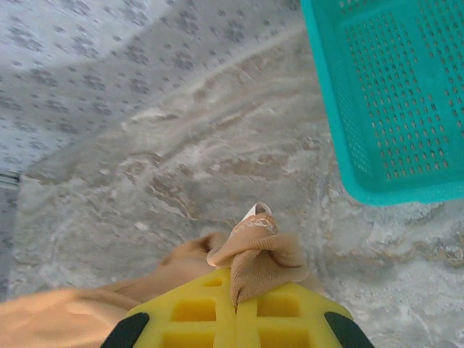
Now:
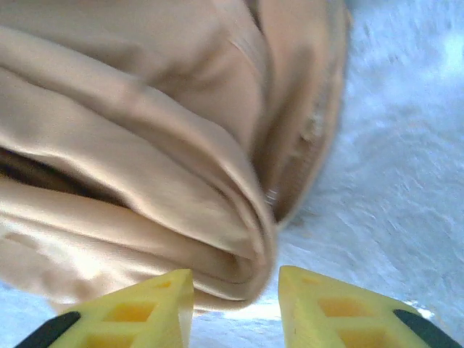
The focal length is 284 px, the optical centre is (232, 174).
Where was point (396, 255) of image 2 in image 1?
out of view
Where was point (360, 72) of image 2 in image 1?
[370, 310]
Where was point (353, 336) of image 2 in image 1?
on the gripper
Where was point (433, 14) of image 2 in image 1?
[395, 295]
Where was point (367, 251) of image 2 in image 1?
out of view
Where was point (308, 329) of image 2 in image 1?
on the gripper
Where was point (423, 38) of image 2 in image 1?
[393, 303]
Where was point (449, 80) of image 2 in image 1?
[404, 322]
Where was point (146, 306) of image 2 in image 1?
on the gripper
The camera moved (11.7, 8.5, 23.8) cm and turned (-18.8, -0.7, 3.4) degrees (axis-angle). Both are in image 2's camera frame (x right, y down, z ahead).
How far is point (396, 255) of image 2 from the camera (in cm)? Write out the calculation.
Same point in image 1: out of view, so can't triangulate
Estimated depth ~ 12.9 cm
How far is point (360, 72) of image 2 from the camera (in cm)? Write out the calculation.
Same point in image 1: (370, 310)
Lens distortion: small
Without the rotation = (370, 310) rotated by (18.8, 0.7, -3.4) degrees = (366, 201)
Disparity in y = 201 - 72 = 129 px
Pixels from centre = 201 - 174 = 27 px
Depth = (focal length * move down - pixels from centre * move ahead) / disparity = (284 * 8.5 - 27 * 23.8) / 129 = (2414 - 642.6) / 129 = 1771.4 / 129 = 13.7 cm
